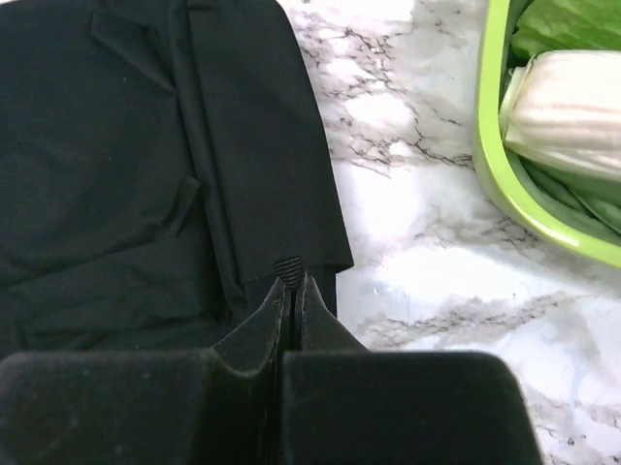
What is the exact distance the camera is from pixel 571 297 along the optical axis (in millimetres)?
229

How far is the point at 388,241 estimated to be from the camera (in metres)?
0.24

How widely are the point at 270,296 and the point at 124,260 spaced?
13.3 cm

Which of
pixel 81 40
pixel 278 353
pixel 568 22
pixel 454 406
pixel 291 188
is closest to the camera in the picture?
pixel 454 406

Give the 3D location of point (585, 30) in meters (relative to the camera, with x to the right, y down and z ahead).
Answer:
(0.111, -0.084, 0.154)

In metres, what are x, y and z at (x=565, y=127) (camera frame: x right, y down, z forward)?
(0.097, -0.041, 0.145)

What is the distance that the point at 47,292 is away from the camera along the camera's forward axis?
213 millimetres

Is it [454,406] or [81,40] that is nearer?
[454,406]

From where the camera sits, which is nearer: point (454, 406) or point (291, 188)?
point (454, 406)

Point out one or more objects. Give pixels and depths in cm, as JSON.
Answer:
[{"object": "bag", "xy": [146, 145], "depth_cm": 23.2}]

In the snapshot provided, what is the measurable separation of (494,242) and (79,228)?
9.78 inches

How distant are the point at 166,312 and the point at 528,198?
0.19 m

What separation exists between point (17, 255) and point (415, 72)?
26.2cm

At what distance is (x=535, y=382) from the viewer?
0.23m

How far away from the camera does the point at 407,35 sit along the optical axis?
0.24m

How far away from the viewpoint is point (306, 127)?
8.57 inches

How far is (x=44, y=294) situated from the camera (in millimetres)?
213

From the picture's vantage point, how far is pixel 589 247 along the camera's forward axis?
153 mm
